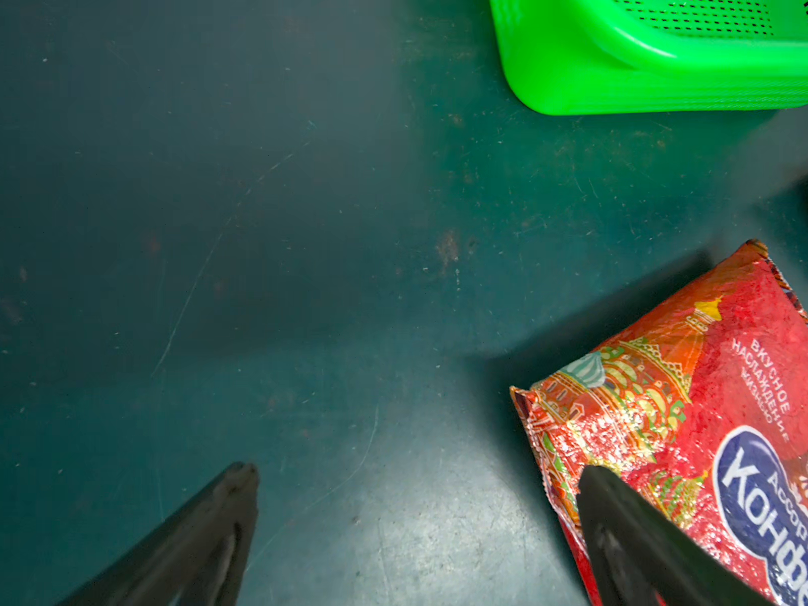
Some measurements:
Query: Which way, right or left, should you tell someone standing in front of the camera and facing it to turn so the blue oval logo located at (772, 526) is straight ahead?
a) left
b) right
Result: a
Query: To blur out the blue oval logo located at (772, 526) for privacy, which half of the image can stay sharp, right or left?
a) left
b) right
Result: a
